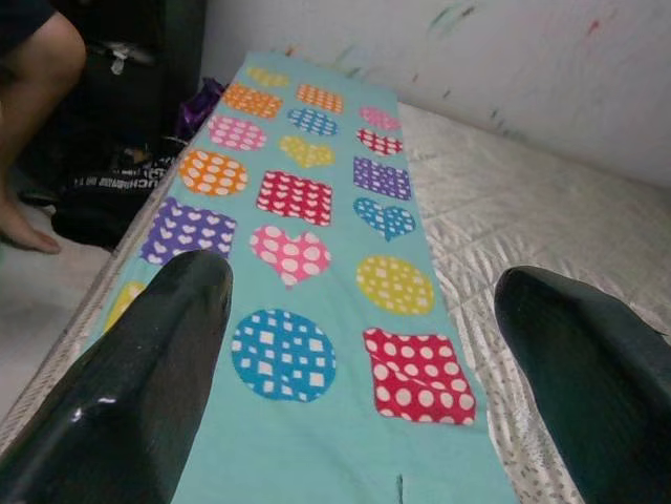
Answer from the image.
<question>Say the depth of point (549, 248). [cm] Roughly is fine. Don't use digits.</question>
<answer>ninety-six centimetres</answer>
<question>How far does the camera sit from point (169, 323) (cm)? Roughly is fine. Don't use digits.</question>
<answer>seven centimetres</answer>
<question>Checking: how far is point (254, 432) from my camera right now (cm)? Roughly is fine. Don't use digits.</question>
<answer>forty-four centimetres</answer>
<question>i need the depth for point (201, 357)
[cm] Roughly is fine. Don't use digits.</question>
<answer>eight centimetres</answer>
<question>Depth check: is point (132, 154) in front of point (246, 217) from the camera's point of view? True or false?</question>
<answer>false</answer>
